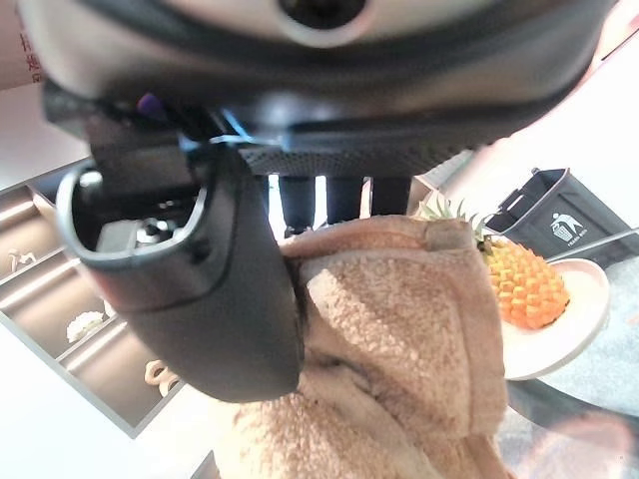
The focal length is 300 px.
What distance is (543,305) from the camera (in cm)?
39.2

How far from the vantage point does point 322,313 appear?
93mm

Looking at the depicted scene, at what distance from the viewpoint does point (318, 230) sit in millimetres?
104

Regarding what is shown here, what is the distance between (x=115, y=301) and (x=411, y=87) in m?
0.07

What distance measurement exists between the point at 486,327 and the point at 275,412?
74 mm

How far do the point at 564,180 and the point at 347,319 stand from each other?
0.95 metres

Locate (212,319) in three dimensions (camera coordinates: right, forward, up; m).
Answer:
(-0.023, 0.067, -0.016)

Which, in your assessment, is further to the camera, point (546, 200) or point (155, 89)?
point (546, 200)

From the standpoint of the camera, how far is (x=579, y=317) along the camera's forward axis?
360 millimetres

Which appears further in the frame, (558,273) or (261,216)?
(558,273)

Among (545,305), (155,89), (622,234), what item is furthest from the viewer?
(622,234)

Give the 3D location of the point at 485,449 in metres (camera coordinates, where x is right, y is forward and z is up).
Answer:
(0.061, 0.107, -0.072)

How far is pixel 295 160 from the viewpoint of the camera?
7.4 centimetres

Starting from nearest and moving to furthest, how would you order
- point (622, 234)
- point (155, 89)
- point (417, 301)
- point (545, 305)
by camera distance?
1. point (155, 89)
2. point (417, 301)
3. point (545, 305)
4. point (622, 234)

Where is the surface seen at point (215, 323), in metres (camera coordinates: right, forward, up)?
(-0.023, 0.068, -0.017)

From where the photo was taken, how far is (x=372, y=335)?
0.297 ft

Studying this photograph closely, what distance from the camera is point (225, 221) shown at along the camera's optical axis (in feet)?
0.19

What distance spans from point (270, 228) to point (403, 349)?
5.5 cm

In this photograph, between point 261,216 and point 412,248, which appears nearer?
point 261,216

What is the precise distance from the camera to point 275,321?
0.08 meters

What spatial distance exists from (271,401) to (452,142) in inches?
3.64

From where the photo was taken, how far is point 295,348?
8.8cm

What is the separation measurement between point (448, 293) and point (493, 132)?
0.05 m
